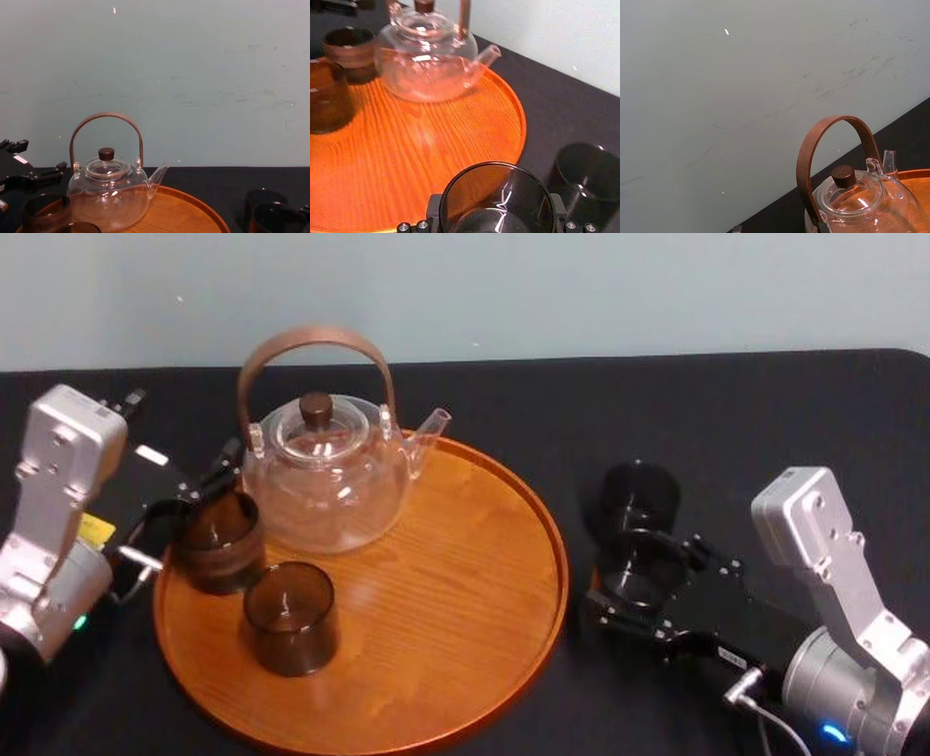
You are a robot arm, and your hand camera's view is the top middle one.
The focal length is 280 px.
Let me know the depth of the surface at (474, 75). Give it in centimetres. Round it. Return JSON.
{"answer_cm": 36}

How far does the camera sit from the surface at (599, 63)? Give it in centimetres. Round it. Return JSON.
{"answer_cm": 44}

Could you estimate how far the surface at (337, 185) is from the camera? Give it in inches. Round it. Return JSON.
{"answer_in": 11}

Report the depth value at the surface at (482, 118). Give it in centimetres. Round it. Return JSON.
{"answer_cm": 36}

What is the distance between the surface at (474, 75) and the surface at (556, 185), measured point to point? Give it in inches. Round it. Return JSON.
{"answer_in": 7}

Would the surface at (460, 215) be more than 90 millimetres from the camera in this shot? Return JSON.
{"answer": true}

